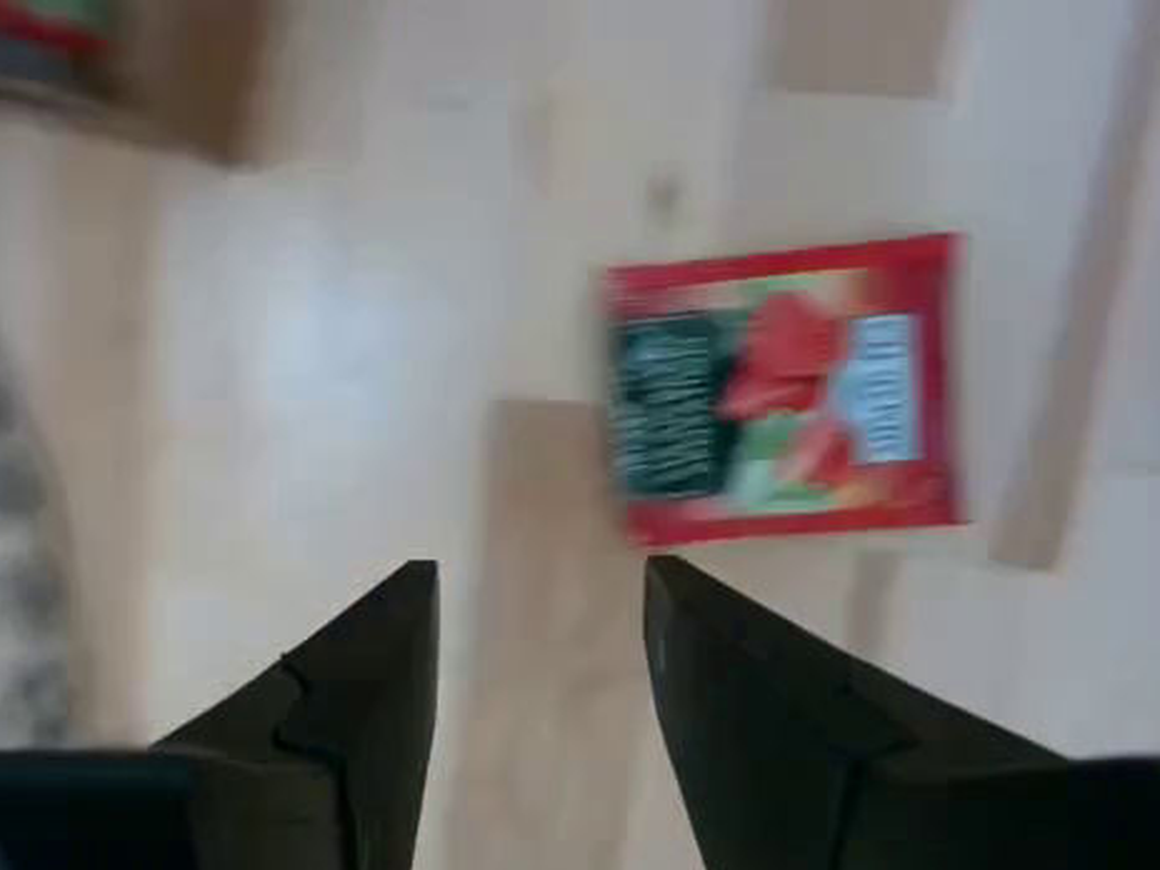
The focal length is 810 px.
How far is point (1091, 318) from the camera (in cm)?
17.1
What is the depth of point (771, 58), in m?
0.17
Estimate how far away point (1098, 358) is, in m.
0.17
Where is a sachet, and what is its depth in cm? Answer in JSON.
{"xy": [783, 388], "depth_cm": 17.7}
